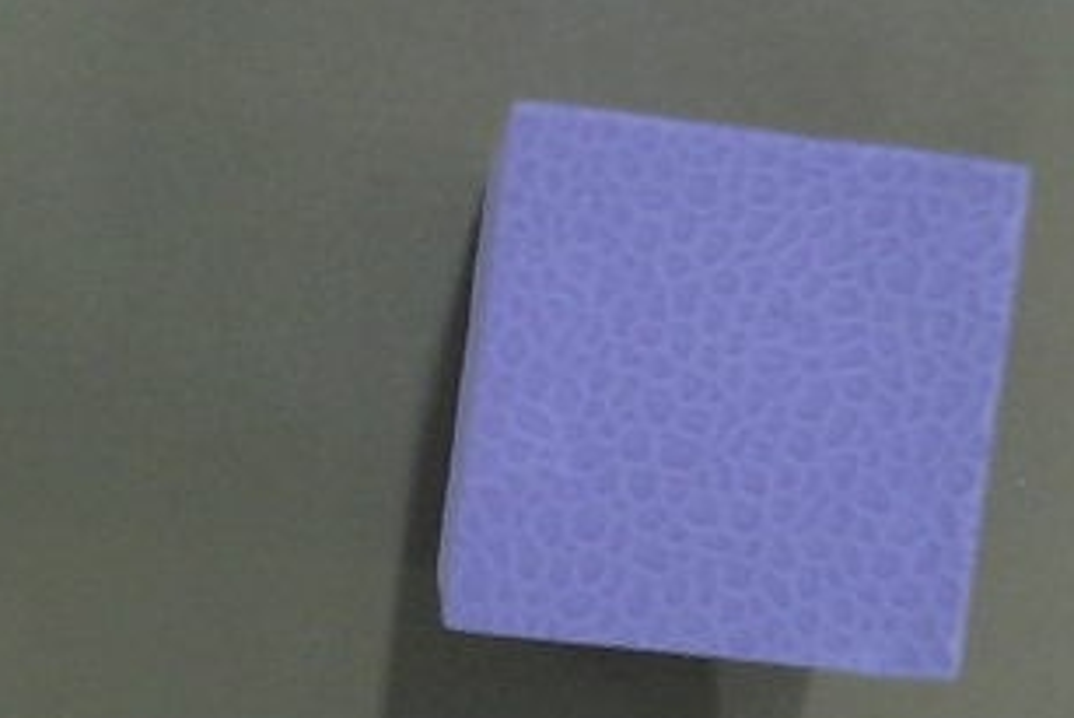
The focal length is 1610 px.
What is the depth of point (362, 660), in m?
0.24
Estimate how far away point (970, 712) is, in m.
0.25
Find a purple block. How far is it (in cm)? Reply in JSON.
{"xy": [739, 330], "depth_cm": 18.4}
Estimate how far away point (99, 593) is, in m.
0.24
